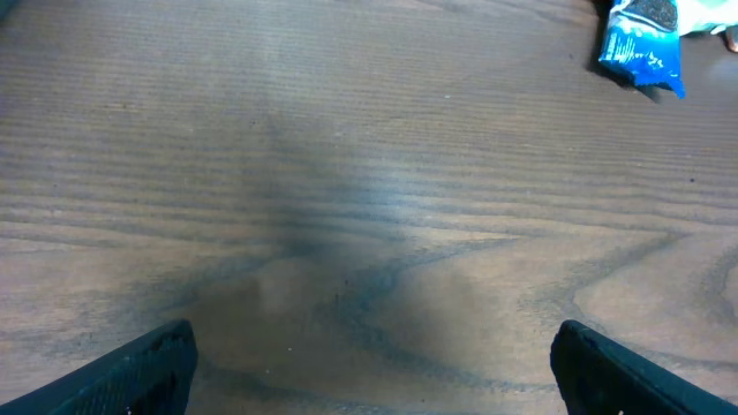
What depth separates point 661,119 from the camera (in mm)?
267

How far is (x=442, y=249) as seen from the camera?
0.195 meters

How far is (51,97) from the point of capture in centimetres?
19.2

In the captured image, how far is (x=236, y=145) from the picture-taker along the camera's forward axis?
0.652 ft

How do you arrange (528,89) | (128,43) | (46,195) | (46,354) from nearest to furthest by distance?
(46,354), (46,195), (128,43), (528,89)

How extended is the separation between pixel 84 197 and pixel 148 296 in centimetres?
5.9

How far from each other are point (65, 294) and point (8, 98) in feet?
0.364

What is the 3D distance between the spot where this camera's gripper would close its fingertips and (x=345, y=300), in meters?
0.081

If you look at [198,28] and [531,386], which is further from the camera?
[198,28]

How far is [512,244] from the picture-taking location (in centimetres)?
20.3

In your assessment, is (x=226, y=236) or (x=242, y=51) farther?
(x=242, y=51)

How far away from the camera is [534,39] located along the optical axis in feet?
0.915

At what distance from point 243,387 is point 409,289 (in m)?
0.084

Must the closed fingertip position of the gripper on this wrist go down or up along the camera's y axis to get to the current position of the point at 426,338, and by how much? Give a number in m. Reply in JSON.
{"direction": "down", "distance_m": 0.027}

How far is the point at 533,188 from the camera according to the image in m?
0.221

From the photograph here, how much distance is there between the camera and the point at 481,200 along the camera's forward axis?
0.694 feet

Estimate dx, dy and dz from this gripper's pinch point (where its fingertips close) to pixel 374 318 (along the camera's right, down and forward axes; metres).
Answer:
(0.002, 0.018, 0.079)

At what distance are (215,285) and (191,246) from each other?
22mm

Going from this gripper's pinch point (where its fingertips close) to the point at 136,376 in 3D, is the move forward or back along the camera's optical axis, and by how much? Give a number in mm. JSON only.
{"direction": "back", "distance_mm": 20}

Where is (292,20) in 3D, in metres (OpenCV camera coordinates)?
(-0.052, -0.123, 0.244)

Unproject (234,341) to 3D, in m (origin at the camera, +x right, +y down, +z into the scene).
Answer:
(-0.059, 0.057, 0.159)

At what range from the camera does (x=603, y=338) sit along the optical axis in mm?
81

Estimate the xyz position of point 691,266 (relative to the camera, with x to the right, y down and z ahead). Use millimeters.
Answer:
(188, 34, 217)

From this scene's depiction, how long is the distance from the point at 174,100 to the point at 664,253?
294mm

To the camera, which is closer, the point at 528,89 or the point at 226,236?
the point at 226,236

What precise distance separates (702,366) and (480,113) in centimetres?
18.1

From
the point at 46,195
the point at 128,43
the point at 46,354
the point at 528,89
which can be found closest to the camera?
the point at 46,354
